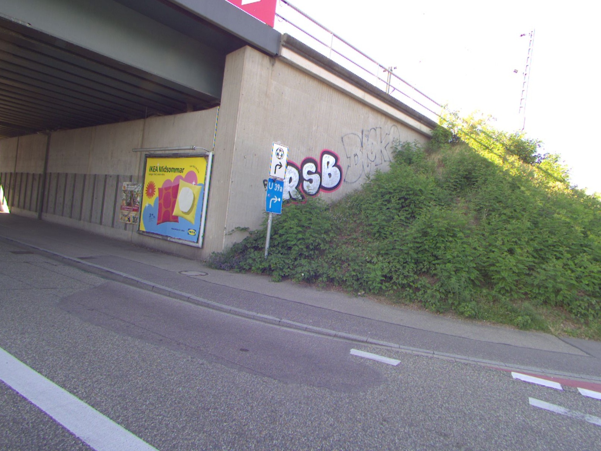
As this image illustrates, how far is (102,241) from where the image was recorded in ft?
46.1

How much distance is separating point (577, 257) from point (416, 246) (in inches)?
155

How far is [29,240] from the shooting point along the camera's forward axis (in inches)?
483

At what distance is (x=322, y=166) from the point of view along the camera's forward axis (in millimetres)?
12887

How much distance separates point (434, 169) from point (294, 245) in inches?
279

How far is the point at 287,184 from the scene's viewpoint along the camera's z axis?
1200 cm

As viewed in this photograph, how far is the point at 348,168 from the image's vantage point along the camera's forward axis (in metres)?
13.8

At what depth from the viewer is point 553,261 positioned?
25.4 feet

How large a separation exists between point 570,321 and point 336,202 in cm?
790

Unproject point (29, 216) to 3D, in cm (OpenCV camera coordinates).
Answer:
(-1502, -47, 2163)

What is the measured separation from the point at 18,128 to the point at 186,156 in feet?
62.8

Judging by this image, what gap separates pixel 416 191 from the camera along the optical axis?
1080cm

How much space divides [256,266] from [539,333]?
658 cm

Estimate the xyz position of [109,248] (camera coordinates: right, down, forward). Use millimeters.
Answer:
(-6026, 727, 12127)

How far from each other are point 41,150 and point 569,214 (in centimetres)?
2442

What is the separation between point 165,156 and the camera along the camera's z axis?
500 inches

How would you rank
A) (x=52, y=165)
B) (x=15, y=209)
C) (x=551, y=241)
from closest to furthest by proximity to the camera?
(x=551, y=241) → (x=52, y=165) → (x=15, y=209)

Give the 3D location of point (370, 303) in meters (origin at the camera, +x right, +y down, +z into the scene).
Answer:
(1.50, 1.60, 7.76)

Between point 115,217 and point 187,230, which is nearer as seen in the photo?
point 187,230

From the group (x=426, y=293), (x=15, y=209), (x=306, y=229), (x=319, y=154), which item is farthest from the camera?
(x=15, y=209)

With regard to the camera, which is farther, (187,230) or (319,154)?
(319,154)

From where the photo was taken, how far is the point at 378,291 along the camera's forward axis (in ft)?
27.2

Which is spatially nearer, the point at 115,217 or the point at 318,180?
the point at 318,180
